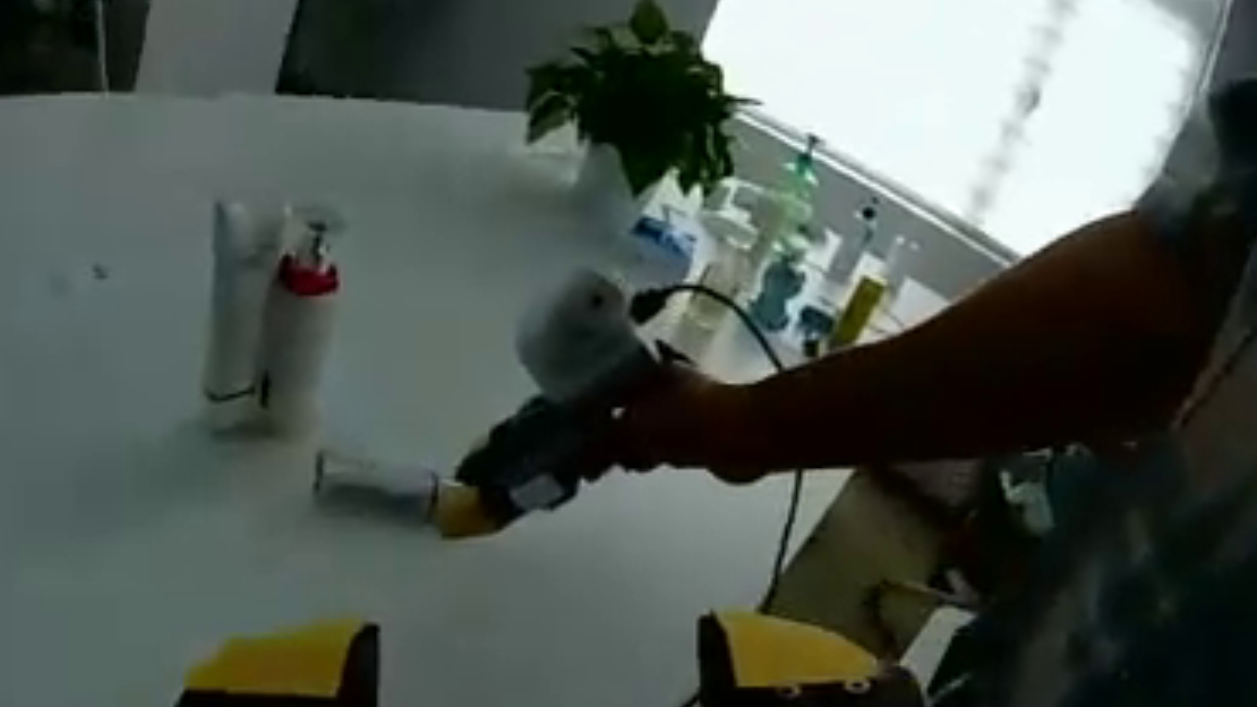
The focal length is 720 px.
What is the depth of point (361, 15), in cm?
342.1
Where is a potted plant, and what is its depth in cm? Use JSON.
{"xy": [650, 107], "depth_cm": 113.3}
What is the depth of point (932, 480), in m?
2.154
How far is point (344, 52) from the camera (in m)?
3.518
